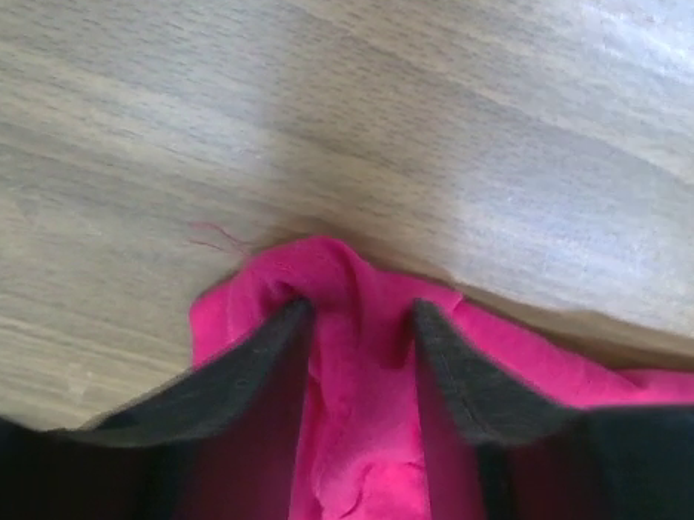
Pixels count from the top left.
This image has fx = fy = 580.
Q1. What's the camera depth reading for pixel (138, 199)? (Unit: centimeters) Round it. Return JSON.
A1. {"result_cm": 15}

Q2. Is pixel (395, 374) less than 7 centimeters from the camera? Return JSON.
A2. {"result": false}

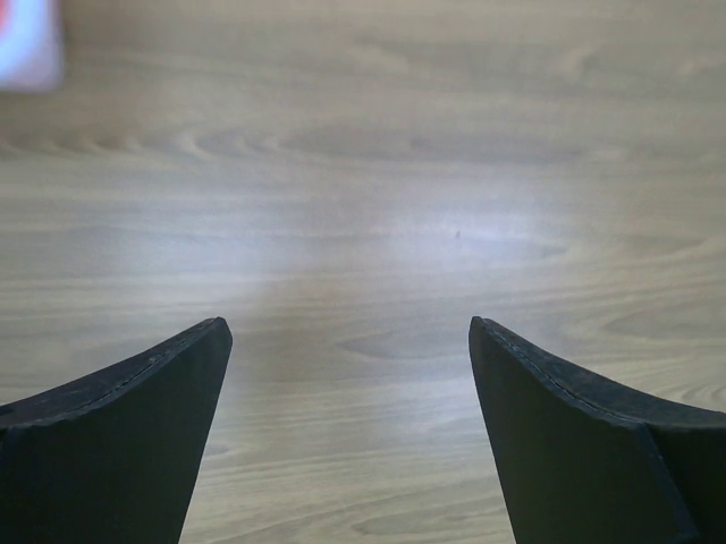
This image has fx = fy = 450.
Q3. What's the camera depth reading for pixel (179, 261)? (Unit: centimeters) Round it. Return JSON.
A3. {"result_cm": 30}

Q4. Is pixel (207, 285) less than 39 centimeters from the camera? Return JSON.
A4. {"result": true}

